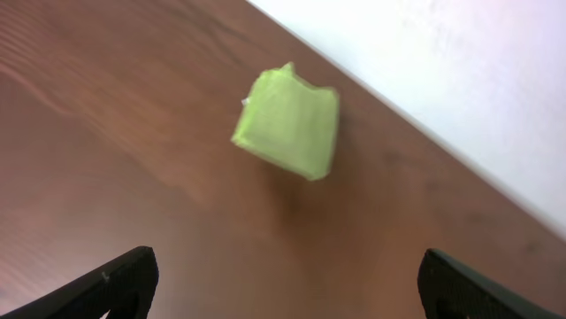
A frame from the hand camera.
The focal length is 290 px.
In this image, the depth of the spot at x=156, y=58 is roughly 43.4 centimetres.
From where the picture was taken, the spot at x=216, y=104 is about 44.1 centimetres away.
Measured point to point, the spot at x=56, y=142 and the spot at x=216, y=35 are 28.1 centimetres apart.
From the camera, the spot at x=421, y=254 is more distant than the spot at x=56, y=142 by 12.2 centimetres.
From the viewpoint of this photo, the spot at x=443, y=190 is 53.6 centimetres away.
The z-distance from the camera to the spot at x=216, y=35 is 47.9 centimetres.
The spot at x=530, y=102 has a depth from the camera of 46.6 centimetres.
